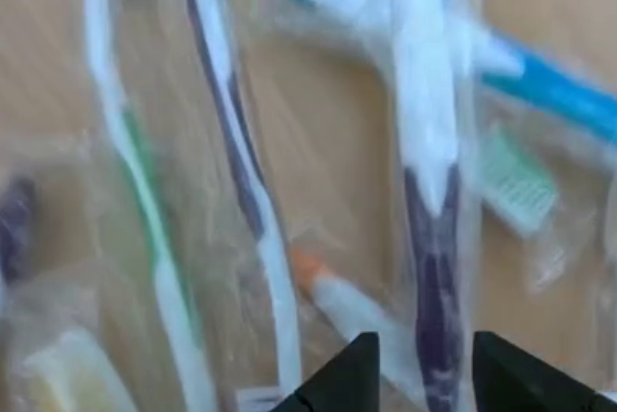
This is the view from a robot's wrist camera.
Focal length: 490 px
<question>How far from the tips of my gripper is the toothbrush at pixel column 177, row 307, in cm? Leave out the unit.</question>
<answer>6.0</answer>
